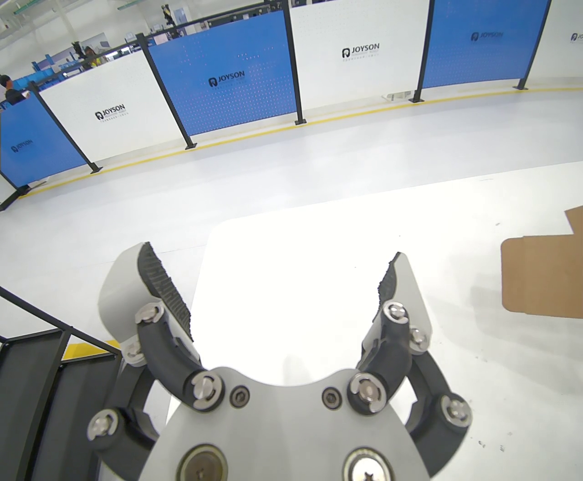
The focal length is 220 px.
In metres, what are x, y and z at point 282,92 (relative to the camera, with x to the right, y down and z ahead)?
(-0.016, -1.707, 2.364)

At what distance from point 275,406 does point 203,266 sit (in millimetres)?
381

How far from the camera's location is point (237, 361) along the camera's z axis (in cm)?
29.0

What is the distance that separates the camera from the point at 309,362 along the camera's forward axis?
0.909ft

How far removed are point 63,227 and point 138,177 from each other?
874 millimetres

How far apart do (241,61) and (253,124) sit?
637mm

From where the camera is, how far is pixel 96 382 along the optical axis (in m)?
0.788

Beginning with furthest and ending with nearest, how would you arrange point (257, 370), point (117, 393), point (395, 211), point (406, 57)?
point (406, 57)
point (395, 211)
point (257, 370)
point (117, 393)

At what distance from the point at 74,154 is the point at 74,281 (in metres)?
2.203

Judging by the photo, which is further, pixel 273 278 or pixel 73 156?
pixel 73 156

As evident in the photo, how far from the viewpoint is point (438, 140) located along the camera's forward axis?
190.6 cm

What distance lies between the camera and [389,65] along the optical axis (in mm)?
2211

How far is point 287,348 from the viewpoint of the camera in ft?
0.960

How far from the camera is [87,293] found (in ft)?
4.572

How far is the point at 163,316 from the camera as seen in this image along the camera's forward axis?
0.081m

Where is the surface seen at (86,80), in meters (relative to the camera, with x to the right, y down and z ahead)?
(-2.139, -1.795, 2.143)

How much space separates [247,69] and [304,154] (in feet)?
3.725

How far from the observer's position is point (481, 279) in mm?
311

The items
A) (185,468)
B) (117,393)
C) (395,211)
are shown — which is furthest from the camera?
(395,211)

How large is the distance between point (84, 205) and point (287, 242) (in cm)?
284.1

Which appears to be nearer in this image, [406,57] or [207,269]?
[207,269]

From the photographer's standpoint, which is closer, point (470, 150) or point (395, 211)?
point (395, 211)

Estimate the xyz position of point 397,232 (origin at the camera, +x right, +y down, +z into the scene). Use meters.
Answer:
(0.209, -0.026, 0.396)
